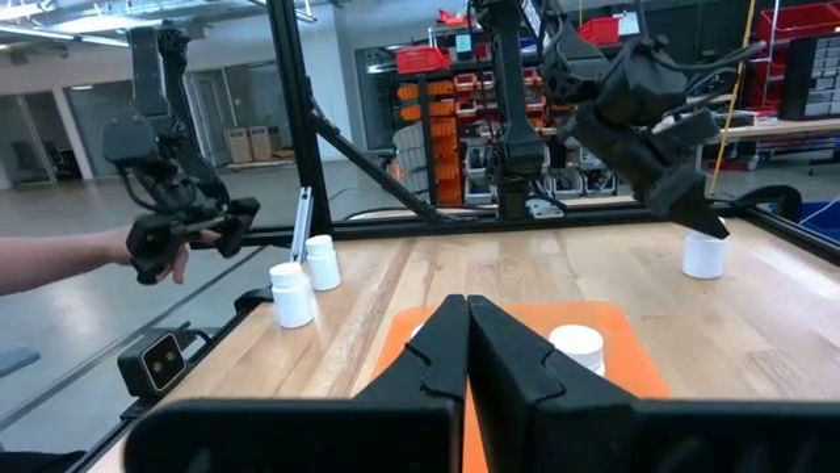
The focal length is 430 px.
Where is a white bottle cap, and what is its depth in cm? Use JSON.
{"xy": [579, 340], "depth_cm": 29.9}
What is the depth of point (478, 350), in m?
0.083
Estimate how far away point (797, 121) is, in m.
2.039
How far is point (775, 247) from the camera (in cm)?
56.6
